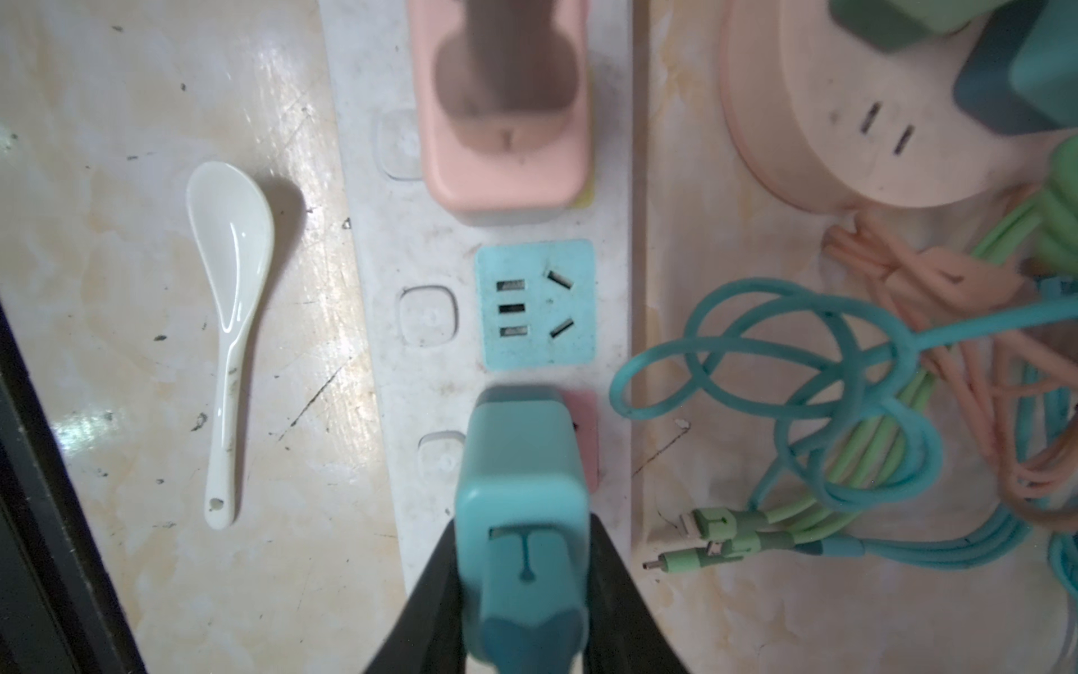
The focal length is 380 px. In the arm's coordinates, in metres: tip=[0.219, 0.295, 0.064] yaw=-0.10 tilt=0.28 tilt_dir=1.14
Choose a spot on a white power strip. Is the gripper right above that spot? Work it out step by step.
White power strip: at (417, 246)
Where the gripper would land: (506, 427)
Offset right in the picture ~ -0.026 m
Offset up in the picture ~ 0.066 m
Picture right, in the arm's axes = (cos(yaw), sin(yaw)) = (cos(-0.10), sin(-0.10)) = (0.995, -0.100)
Picture up, in the arm's axes = (-sin(yaw), cos(yaw)) = (0.100, 0.995)
Move = offset right * picture right + offset up * picture up = -0.026 * (0.995, -0.100) + 0.066 * (0.100, 0.995) = (-0.019, 0.068) m
New position = tip + move = (0.219, 0.295) + (-0.019, 0.068) = (0.200, 0.363) m
Distance to move = sqrt((-0.019)**2 + 0.068**2) = 0.071 m
Lined up (within 0.02 m)? 0.071 >= 0.02, so no
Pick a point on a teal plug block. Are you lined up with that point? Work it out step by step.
Teal plug block: at (522, 487)
Where the gripper would land: (506, 427)
Offset right in the picture ~ -0.001 m
Offset up in the picture ~ 0.024 m, ignoring height (the point only appears below the landing spot because of the viewpoint)
Picture right, in the arm's axes = (cos(yaw), sin(yaw)) = (cos(-0.10), sin(-0.10)) = (0.995, -0.100)
Picture up, in the arm's axes = (-sin(yaw), cos(yaw)) = (0.100, 0.995)
Move = offset right * picture right + offset up * picture up = -0.001 * (0.995, -0.100) + 0.024 * (0.100, 0.995) = (0.001, 0.024) m
New position = tip + move = (0.219, 0.295) + (0.001, 0.024) = (0.220, 0.319) m
Distance to move = sqrt(0.001**2 + 0.024**2) = 0.024 m
Lined up (within 0.02 m)? 0.024 >= 0.02, so no
